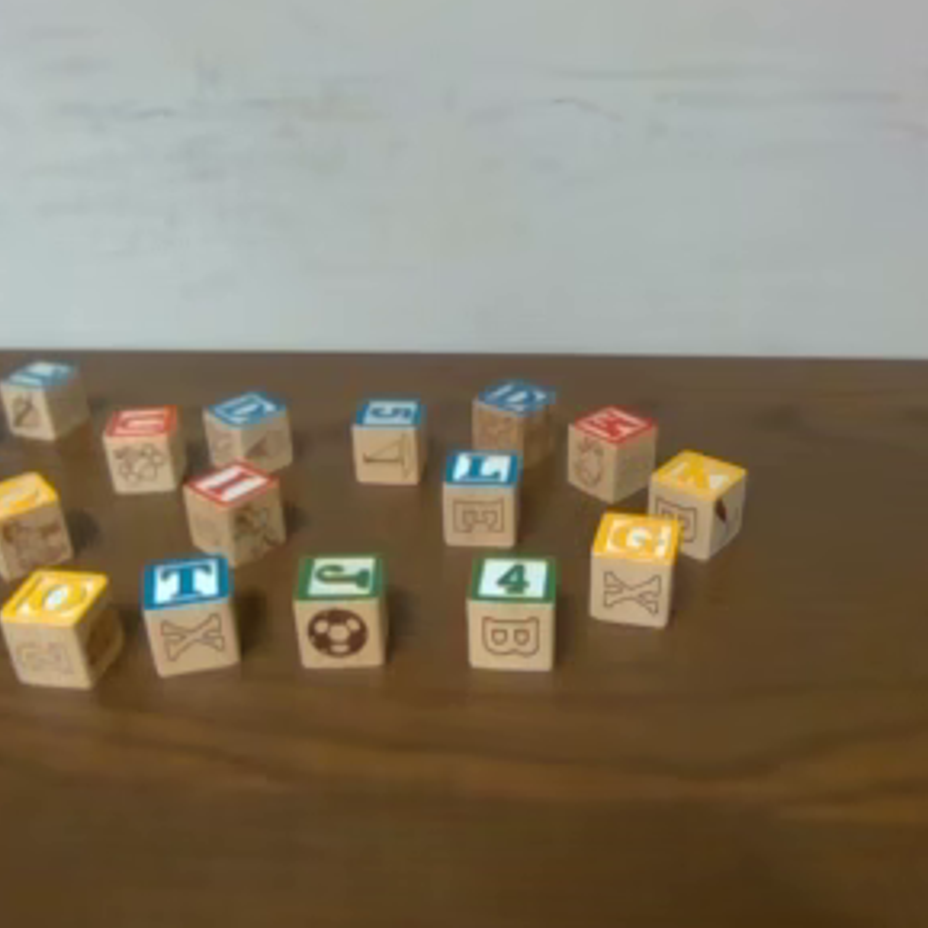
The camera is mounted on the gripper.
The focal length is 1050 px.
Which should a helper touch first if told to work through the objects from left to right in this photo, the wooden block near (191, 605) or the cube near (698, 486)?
The wooden block.
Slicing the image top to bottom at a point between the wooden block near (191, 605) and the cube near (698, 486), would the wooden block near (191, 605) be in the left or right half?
Left.
